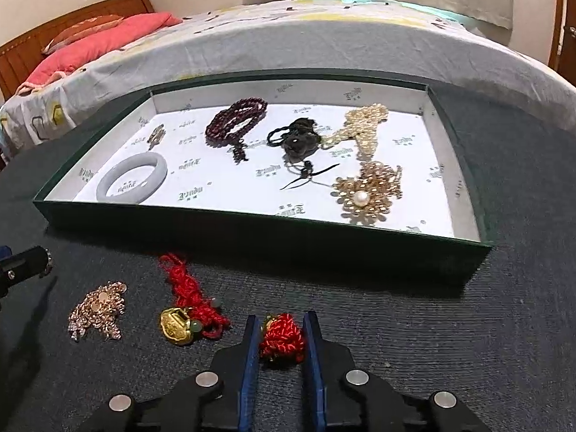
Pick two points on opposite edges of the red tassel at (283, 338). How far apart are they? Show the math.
True size ≈ 2.4 cm
Edge pixels: (277, 364), (290, 313)
Size in the image = √((290 − 277)² + (364 − 313)²) = 53 px
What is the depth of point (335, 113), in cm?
25.5
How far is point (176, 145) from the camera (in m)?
0.251
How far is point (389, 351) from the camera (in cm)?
11.8
